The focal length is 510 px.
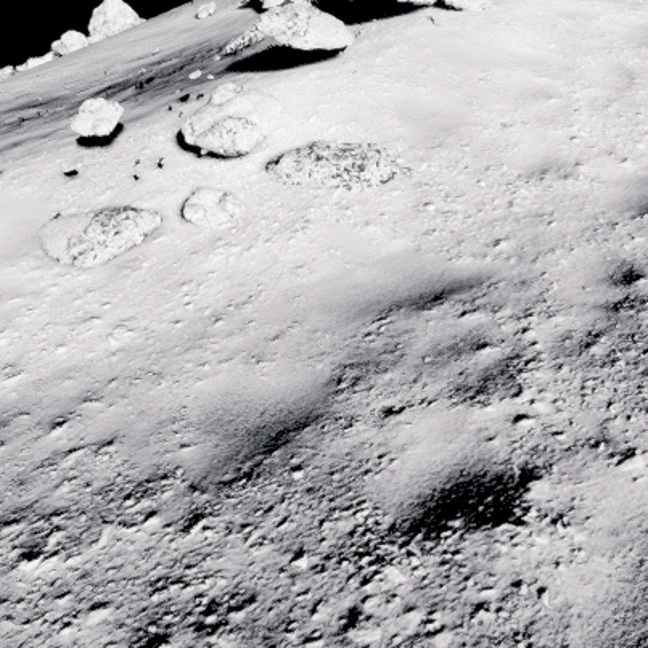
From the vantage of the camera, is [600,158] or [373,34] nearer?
[600,158]

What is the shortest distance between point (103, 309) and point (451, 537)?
3.59 m

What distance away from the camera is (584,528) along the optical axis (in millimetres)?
1931

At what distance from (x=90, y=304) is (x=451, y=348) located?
123 inches

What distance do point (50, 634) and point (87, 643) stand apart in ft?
0.62

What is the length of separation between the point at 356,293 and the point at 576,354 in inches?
68.8

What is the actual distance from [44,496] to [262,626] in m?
1.56

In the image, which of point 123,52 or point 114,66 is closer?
point 114,66

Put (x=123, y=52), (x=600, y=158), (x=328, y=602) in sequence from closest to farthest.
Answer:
(x=328, y=602), (x=600, y=158), (x=123, y=52)

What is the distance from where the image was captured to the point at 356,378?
3139 mm

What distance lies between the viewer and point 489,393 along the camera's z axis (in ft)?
9.10

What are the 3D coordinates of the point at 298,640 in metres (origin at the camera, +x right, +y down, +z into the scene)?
(-0.10, 1.19, 1.80)

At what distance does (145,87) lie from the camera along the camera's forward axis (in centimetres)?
913

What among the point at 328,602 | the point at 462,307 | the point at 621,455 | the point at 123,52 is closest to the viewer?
the point at 328,602

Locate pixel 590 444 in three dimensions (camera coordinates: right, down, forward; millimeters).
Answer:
(1292, 585, 2302)

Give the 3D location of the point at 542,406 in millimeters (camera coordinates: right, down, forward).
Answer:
(1171, 443, 2598)

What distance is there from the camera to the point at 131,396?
11.4 ft

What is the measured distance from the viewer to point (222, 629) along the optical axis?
191 cm

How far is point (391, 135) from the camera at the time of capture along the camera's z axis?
567 centimetres

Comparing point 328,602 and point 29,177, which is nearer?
point 328,602

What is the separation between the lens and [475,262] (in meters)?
4.14

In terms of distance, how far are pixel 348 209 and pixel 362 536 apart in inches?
135

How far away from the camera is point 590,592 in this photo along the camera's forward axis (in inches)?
66.9
